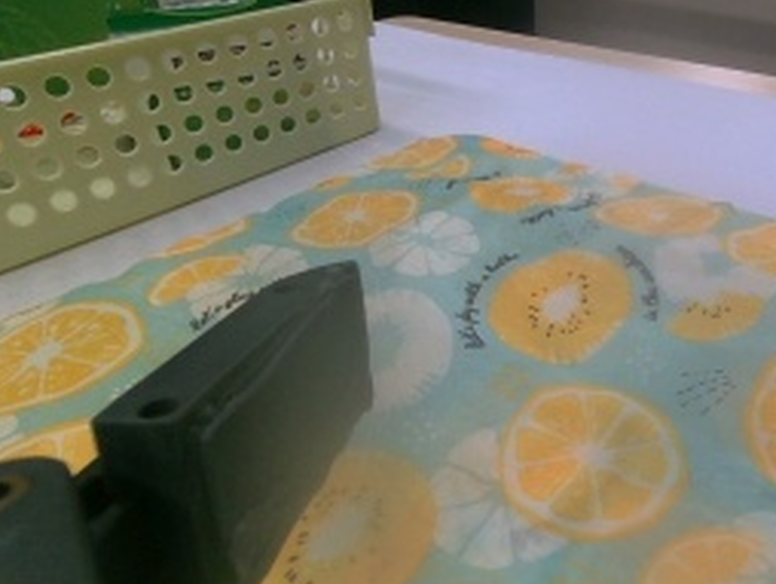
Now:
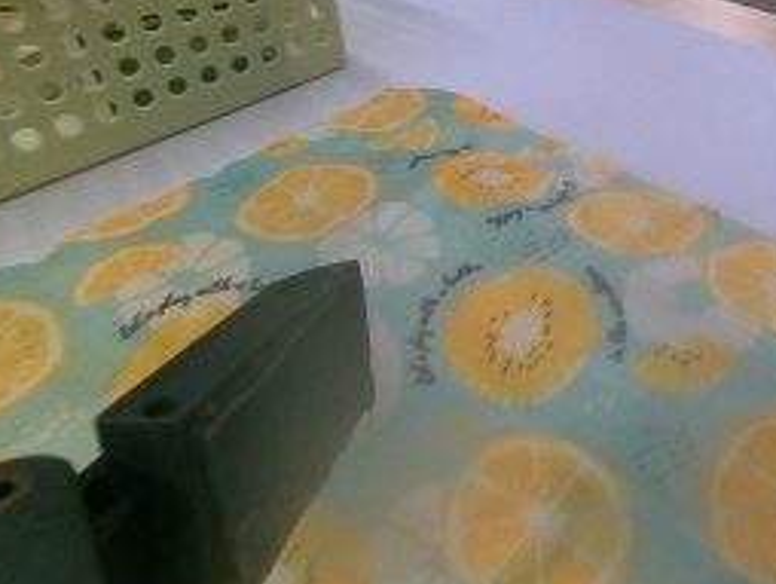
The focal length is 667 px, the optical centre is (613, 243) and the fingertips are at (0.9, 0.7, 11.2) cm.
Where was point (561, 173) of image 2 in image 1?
[585, 188]
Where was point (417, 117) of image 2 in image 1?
[449, 155]
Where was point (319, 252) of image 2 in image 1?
[370, 252]
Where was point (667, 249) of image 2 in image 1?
[689, 230]
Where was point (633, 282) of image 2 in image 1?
[661, 255]
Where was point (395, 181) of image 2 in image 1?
[435, 198]
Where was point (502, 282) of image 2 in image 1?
[540, 265]
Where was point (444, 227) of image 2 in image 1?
[482, 228]
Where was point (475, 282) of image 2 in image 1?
[514, 268]
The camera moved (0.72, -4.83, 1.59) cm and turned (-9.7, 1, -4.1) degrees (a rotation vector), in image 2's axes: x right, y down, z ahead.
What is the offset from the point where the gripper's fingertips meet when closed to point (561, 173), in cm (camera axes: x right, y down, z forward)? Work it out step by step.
In image 1: (585, 188)
Lens distortion: small
Corrected for the turn = (585, 188) rotated by (9.7, -1, 4.1) degrees = (581, 69)
Disparity in y = 69 - 173 = -104 px
Pixels from centre = 69 - 243 = -174 px
Depth = (focal length * move down - pixels from centre * move ahead) / disparity = (667 * (-4.83) - (-174) * 1.59) / (-104) = (-3221.61 - (-276.66)) / (-104) = -2944.95 / (-104) = 28.3 cm
Right of the camera = (x - centre x) * depth / focal length = (561 - 613) * 28.3 / 667 = -2.2 cm
Down from the camera = (y - centre y) * depth / focal length = (173 - 243) * 28.3 / 667 = -3.0 cm
Offset = (right, down, depth) - fingertips = (-2.2, -3.0, 28.3) - (0.9, 0.7, 11.2) = (-3.1, -3.7, 17.1) cm
Would the fingertips close on that exact spot? no
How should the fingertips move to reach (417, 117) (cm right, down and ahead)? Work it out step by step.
In image 1: (449, 155)
Lens distortion: small
Corrected for the turn = (449, 155) rotated by (9.7, -1, 4.1) degrees = (441, 23)
Disparity in y = 23 - 117 = -94 px
Pixels from centre = 23 - 243 = -220 px
Depth = (focal length * move down - pixels from centre * move ahead) / disparity = (667 * (-4.83) - (-220) * 1.59) / (-94) = (-3221.61 - (-349.8)) / (-94) = -2871.81 / (-94) = 30.6 cm
Right of the camera = (x - centre x) * depth / focal length = (417 - 613) * 30.6 / 667 = -9.0 cm
Down from the camera = (y - centre y) * depth / focal length = (117 - 243) * 30.6 / 667 = -5.8 cm
Offset = (right, down, depth) - fingertips = (-9.0, -5.8, 30.6) - (0.9, 0.7, 11.2) = (-9.9, -6.5, 19.4) cm
Would the fingertips close on that exact spot? no
